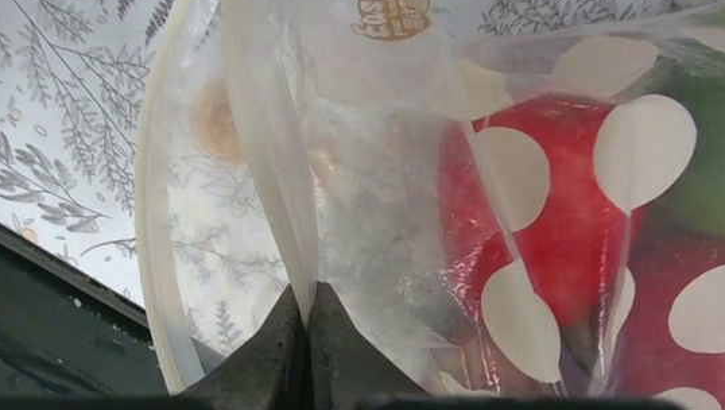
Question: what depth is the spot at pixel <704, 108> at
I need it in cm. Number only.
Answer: 19.7

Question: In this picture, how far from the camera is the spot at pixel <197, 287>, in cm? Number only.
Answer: 29.6

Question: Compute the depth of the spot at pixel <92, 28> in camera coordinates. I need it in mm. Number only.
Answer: 276

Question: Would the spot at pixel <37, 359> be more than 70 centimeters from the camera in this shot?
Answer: No.

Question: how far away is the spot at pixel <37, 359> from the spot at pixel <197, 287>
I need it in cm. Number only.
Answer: 11.7

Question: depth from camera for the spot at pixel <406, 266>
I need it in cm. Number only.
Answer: 28.2

